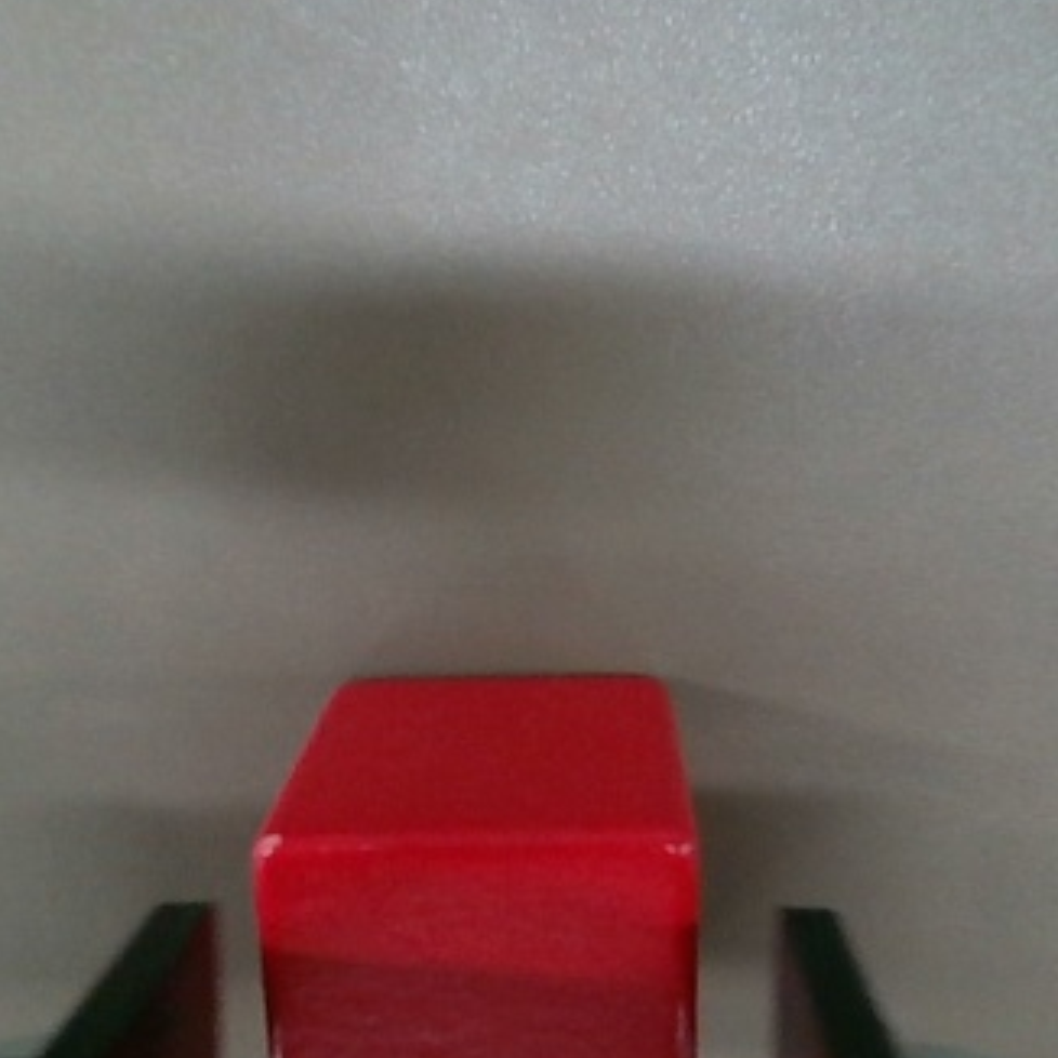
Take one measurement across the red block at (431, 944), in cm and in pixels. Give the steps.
Physical size ≈ 4.9 cm
Edge pixels: (264, 944), (692, 944)
Apparent size = 692 - 264 = 428 px
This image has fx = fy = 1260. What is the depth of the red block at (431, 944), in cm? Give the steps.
Distance = focal length * physical size / apparent size = 1260 * 4.9 / 428 = 14.4 cm
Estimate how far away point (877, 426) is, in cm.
17.7
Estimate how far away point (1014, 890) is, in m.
0.192
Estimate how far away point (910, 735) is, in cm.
18.7
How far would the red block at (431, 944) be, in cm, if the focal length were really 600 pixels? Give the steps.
Distance = focal length * physical size / apparent size = 600 * 4.9 / 428 = 6.9 cm
